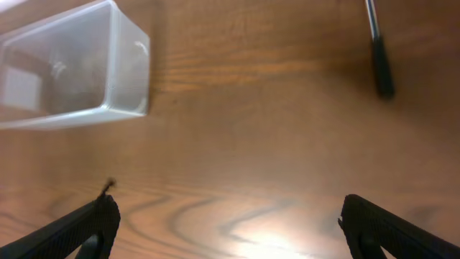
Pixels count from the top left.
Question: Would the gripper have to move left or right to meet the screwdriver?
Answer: right

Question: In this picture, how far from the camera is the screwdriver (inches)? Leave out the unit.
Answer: 11.5

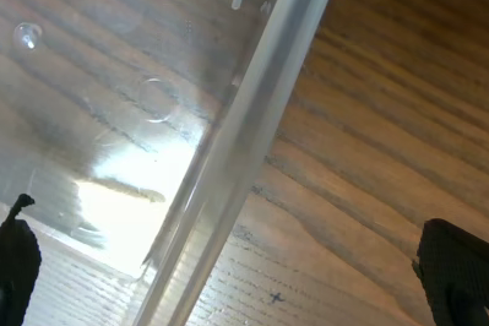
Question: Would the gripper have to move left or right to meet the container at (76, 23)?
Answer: left

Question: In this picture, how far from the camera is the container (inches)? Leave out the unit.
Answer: 6.5

